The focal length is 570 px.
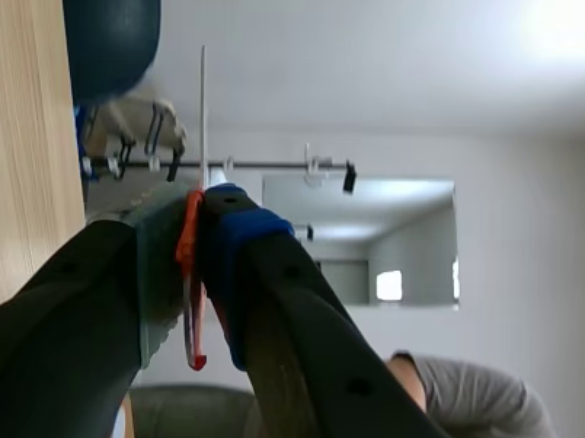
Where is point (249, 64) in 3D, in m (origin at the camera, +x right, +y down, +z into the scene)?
(-0.154, -0.549, 1.992)

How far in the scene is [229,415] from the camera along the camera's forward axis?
1.13m

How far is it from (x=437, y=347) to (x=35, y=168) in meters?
2.41

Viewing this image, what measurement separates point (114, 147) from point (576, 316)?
2160mm

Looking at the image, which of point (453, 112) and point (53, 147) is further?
point (453, 112)

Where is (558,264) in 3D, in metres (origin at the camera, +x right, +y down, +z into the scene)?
(1.190, 0.200, 2.650)

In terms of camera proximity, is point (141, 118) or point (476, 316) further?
point (476, 316)

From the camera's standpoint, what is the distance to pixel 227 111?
2.41 m

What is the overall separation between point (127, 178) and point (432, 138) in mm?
1415

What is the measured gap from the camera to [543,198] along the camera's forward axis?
2.68 metres

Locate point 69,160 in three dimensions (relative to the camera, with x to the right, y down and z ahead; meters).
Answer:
(-0.208, -0.054, 0.513)

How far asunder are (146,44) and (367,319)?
2.21 metres

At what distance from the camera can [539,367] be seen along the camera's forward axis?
2.60 meters

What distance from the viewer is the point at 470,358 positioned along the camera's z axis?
260.2cm

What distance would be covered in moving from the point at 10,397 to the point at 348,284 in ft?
9.65

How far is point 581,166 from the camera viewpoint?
2701 millimetres

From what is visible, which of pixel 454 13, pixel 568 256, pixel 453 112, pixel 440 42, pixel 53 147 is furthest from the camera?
pixel 568 256

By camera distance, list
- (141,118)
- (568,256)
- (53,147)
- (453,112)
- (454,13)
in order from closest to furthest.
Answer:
(53,147), (454,13), (141,118), (453,112), (568,256)

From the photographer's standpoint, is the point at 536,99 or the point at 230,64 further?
the point at 536,99

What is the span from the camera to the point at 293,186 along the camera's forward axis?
2.77 m

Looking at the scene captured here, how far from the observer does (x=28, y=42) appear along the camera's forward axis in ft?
1.34

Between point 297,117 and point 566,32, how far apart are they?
109.7 centimetres

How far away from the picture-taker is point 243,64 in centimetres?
199.2
